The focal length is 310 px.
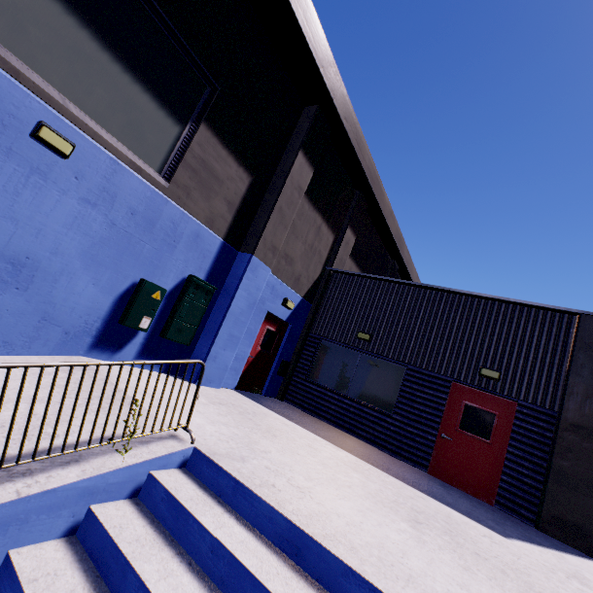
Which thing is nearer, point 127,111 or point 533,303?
point 127,111

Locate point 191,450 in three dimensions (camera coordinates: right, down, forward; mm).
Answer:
(-1254, 1842, 3721)

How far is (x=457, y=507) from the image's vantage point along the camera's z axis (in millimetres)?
5916

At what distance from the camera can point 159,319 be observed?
6905 millimetres

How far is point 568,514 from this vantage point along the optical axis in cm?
656

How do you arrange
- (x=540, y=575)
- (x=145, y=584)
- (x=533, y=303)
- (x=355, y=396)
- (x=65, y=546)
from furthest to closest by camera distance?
(x=355, y=396), (x=533, y=303), (x=540, y=575), (x=65, y=546), (x=145, y=584)

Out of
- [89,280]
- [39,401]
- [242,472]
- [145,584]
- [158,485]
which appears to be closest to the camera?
[145,584]

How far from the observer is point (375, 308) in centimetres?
1045

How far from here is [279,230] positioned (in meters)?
8.82

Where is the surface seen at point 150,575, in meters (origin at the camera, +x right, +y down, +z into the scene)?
(-1.11, 2.12, 2.36)

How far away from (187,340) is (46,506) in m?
4.91

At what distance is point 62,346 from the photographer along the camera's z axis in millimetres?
5471

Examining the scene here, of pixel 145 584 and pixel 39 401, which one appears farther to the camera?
pixel 39 401

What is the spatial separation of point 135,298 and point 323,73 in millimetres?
7400

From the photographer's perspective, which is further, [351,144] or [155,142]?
[351,144]

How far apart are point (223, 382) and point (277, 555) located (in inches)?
226

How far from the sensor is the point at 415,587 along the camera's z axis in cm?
265

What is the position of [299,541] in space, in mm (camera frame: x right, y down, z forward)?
(28, 2205, 2813)

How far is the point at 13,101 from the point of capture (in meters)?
4.35

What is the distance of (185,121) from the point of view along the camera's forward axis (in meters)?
6.58

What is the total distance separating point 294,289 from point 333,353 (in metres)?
2.61

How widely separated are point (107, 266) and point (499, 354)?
951 centimetres

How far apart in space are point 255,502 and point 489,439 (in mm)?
7220
